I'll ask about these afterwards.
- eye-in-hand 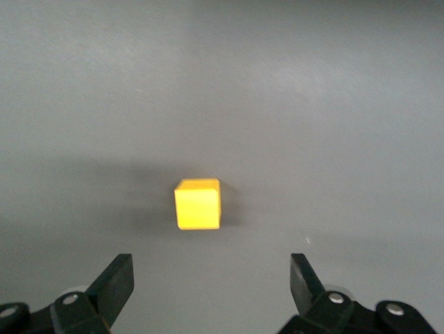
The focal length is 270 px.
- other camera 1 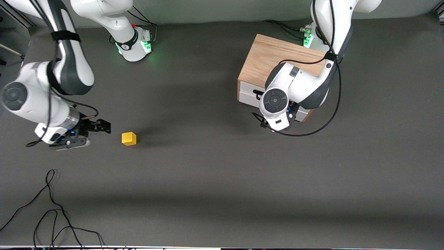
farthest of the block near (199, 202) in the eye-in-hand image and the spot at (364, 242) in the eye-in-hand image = spot at (364, 242) in the eye-in-hand image
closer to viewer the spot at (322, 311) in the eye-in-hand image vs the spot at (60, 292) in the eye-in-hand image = spot at (322, 311) in the eye-in-hand image
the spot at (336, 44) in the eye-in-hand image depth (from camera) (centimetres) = 33.0
